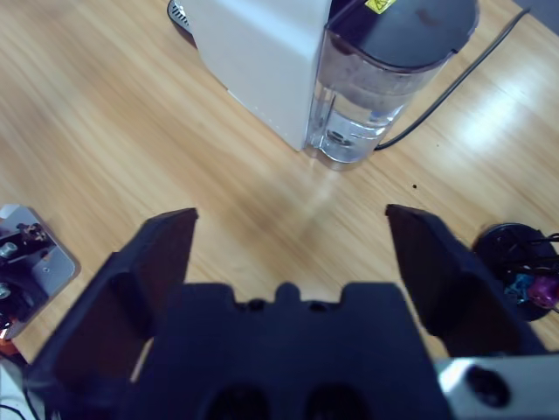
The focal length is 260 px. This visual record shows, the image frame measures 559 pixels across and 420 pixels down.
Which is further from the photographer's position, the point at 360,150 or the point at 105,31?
the point at 105,31

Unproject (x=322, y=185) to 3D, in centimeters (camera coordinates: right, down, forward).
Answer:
(4.3, -4.5, 31.2)

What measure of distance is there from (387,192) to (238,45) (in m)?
0.22

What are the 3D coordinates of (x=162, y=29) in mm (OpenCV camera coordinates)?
(-169, -263, 349)

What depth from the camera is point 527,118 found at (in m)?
0.33

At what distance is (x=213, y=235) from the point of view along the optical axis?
0.30m

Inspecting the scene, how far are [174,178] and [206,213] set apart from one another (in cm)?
6.0

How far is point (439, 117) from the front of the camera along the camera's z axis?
33.2cm

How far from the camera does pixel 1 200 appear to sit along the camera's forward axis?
29.8cm

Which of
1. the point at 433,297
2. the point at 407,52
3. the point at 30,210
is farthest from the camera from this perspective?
the point at 30,210

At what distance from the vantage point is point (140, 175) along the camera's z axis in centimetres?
30.8

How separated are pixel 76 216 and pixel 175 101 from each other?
0.18 metres

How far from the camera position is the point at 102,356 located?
0.06 m

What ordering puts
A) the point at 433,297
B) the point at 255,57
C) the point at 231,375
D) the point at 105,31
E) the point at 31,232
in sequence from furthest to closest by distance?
the point at 105,31, the point at 31,232, the point at 255,57, the point at 433,297, the point at 231,375

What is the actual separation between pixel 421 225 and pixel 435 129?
29.8cm

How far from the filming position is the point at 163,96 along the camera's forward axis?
32.9 centimetres

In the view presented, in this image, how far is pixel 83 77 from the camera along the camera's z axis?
0.33 metres

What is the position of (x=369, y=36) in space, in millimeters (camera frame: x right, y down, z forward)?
(49, -112, 155)

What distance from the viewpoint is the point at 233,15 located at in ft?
0.66

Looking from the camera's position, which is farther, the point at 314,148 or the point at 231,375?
the point at 314,148

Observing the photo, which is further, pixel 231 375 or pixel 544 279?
pixel 544 279

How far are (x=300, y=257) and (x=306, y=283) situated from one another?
0.097 ft

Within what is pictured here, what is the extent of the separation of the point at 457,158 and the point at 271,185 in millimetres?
234
